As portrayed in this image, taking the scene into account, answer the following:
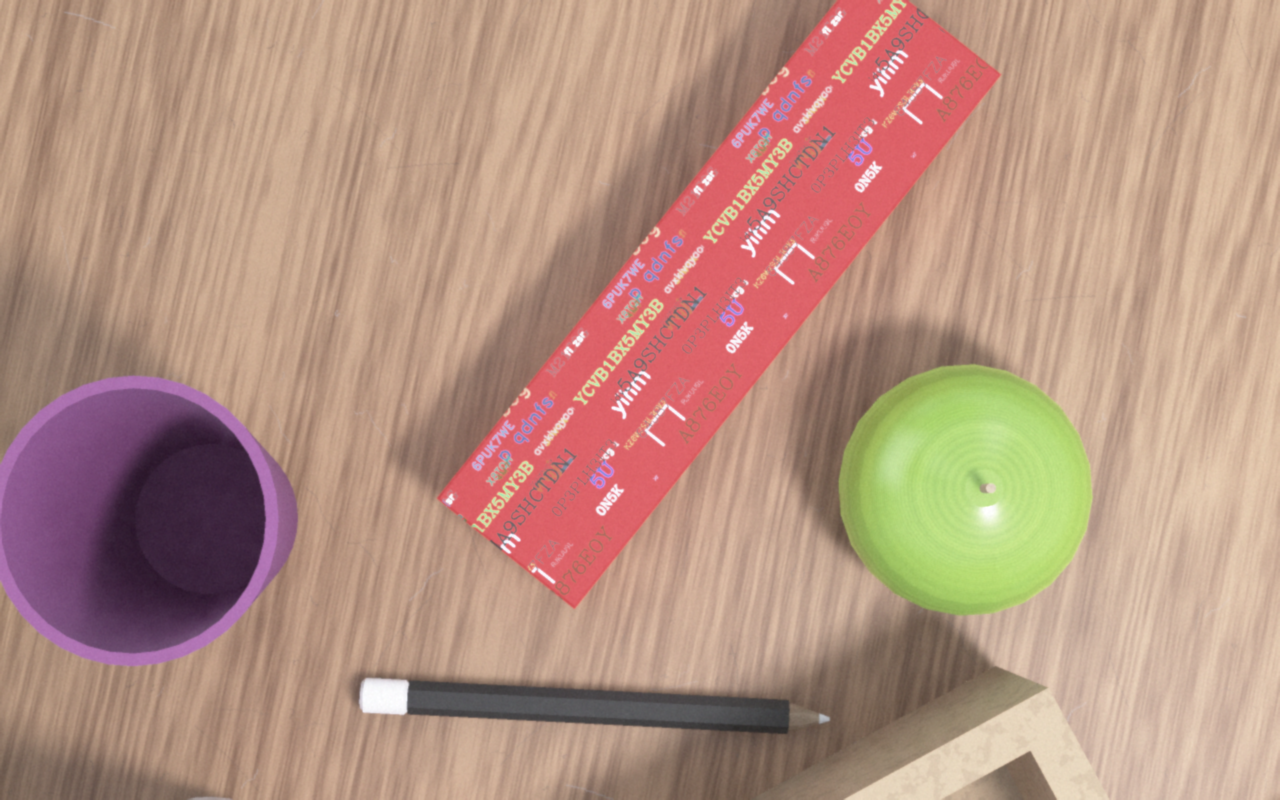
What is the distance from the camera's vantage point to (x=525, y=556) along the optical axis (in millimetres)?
574

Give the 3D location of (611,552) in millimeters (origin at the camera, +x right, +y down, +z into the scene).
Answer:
(-8, 41, 574)

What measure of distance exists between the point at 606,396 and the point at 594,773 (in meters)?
0.111

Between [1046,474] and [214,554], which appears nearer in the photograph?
[1046,474]

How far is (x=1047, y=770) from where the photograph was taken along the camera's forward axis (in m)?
0.532

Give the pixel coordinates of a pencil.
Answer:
(584, 706)

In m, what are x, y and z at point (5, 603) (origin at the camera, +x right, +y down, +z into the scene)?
(-0.181, 0.058, 0.606)

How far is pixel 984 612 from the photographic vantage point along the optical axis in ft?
1.873

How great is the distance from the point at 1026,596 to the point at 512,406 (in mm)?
147

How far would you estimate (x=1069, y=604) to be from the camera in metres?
0.609

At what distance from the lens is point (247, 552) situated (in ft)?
1.980

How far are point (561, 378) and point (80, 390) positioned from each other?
5.16 inches

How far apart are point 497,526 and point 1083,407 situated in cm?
17.3

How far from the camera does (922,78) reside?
0.581 metres

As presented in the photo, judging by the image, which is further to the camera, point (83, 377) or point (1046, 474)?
point (83, 377)

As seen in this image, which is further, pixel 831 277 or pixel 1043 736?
pixel 831 277

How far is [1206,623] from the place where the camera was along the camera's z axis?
0.609 m

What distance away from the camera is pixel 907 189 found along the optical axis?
0.580m
